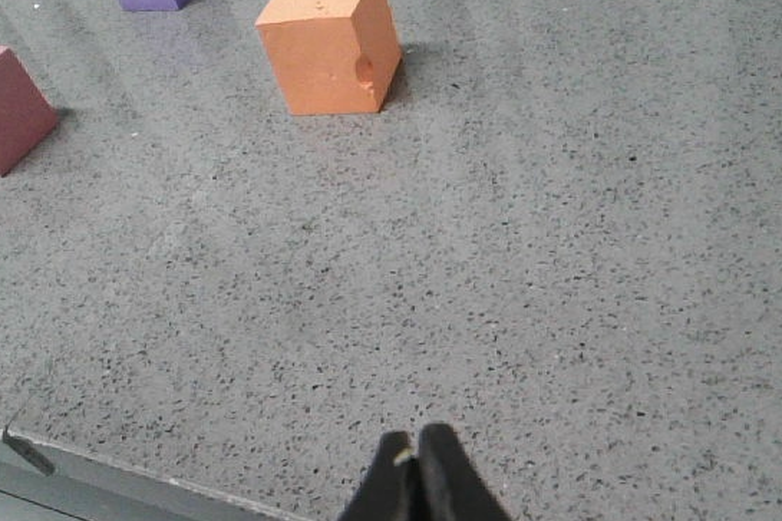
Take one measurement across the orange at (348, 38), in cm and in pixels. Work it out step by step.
Physical size ≈ 8.1 cm
Opposite edges: (269, 57), (394, 28)
Size in pixels = sqrt((394 - 269)^2 + (57 - 28)^2) = 128 px
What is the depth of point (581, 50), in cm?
42.4
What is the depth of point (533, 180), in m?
0.358
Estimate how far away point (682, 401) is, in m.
0.261
